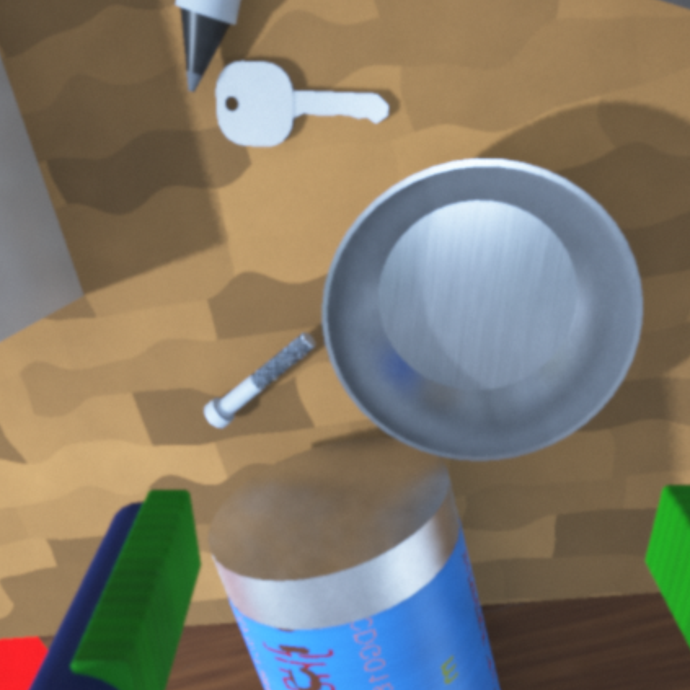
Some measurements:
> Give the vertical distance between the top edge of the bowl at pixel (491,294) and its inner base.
~0.8 inches
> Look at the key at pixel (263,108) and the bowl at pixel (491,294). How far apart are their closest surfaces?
~0.9 inches
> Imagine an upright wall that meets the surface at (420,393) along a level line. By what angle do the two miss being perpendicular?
~47 deg
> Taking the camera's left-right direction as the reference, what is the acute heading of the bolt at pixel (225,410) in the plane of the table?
~42 deg
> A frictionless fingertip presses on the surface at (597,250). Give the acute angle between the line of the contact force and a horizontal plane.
~35 deg
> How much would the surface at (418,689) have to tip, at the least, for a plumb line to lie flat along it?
~57 deg
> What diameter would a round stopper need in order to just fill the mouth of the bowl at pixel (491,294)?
~3.1 inches
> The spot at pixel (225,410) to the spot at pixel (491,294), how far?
~3.6 inches
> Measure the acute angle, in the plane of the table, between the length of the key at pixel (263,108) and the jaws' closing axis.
~3 deg
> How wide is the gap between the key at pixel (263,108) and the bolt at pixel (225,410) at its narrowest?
~2.1 inches
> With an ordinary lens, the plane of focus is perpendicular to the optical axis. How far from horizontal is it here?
~23 deg
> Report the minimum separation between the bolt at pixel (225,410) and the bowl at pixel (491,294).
~0.6 inches
